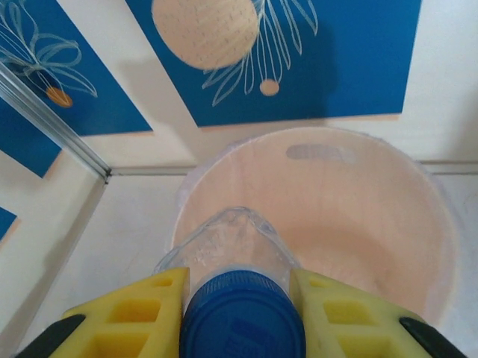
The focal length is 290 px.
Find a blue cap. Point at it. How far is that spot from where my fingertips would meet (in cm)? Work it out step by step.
Where the fingertips would meet: pixel (241, 283), depth ≈ 9.4 cm
Blue cap: pixel (241, 316), depth ≈ 6.9 cm
Forward = object depth − fingertip depth = 6.9 − 9.4 = -2.5 cm
Right of the fingertips ≈ 0.0 cm
Down from the fingertips ≈ -0.1 cm
Straight-line distance = √(forward² + right² + down²) = √((-2.5)² + 0.0² + (-0.1)²) = 2.5 cm
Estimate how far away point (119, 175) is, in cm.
86.8
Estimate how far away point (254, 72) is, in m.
0.516
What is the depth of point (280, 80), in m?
0.519
